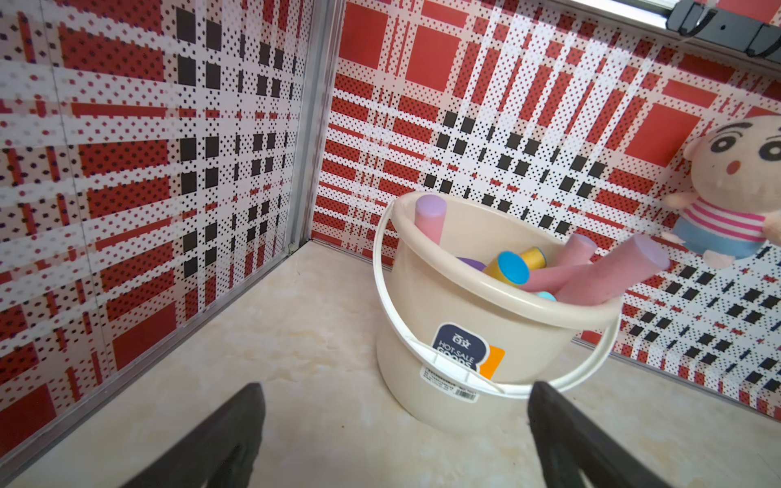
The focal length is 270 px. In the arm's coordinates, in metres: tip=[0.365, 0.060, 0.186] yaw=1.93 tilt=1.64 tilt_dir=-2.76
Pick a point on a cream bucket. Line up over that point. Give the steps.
Cream bucket: pixel (422, 380)
Where the gripper would land: below the picture
Offset right in the picture ≈ 0.057 m
Offset up in the picture ≈ 0.113 m
Picture right, in the arm's axes = (cos(yaw), sin(yaw)) = (cos(1.93), sin(1.93)) = (-0.352, 0.936)
Picture up, in the arm's axes = (-sin(yaw), cos(yaw)) = (-0.936, -0.352)
Move = offset right · picture right + offset up · picture up = 0.057 · (-0.352, 0.936) + 0.113 · (-0.936, -0.352) = (-0.126, 0.014) m
Target = tip + move = (0.365, 0.060) + (-0.126, 0.014) = (0.239, 0.074) m
Length of the move = √((-0.126)² + 0.014²) = 0.127 m
Already lined up (within 0.02 m)? 0.127 ≥ 0.02, so no
